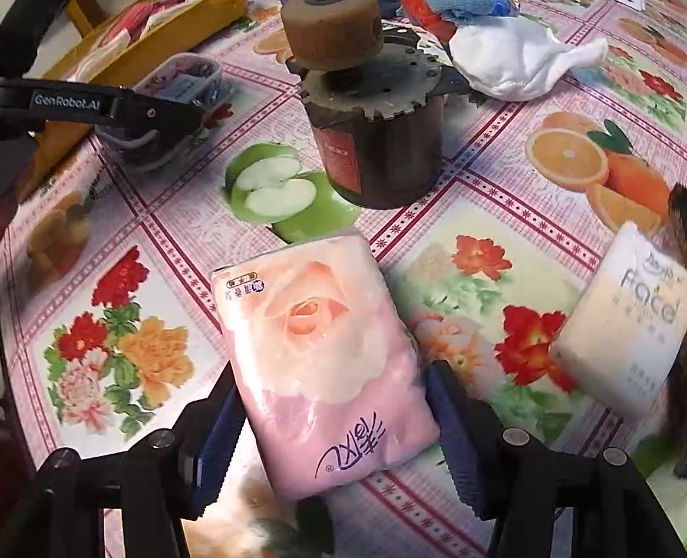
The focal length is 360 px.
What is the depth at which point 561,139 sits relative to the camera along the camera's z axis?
0.16 metres

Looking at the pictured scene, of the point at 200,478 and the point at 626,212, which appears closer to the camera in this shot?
the point at 200,478

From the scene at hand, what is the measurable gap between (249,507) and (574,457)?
10.9 centimetres

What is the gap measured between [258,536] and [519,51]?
0.869 feet

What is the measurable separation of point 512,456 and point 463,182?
127 millimetres

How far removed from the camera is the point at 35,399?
0.14 metres

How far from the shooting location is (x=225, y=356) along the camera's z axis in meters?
0.14

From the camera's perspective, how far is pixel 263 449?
9.5 cm

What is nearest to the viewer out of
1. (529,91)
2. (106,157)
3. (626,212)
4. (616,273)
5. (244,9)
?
(616,273)

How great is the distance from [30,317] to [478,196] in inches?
10.81

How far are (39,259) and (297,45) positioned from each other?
234 millimetres

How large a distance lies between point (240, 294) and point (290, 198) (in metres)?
0.08

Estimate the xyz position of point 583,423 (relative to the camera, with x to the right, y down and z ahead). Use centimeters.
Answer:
(9.0, 5.4, 10.6)

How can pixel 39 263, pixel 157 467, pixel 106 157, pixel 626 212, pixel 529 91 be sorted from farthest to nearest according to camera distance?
pixel 106 157 > pixel 39 263 > pixel 529 91 > pixel 626 212 > pixel 157 467

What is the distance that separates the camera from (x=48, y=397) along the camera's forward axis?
142 millimetres

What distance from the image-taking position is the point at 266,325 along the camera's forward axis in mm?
103

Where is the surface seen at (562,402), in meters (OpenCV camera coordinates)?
(0.082, 0.046, 0.112)

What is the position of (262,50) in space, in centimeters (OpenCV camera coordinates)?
(-6.7, -19.2, 25.7)

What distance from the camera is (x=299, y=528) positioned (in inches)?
4.20

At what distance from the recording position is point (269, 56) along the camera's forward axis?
0.25 metres

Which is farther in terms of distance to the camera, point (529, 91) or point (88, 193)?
point (88, 193)

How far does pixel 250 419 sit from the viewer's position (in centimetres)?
9.8

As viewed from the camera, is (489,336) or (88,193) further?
(88,193)
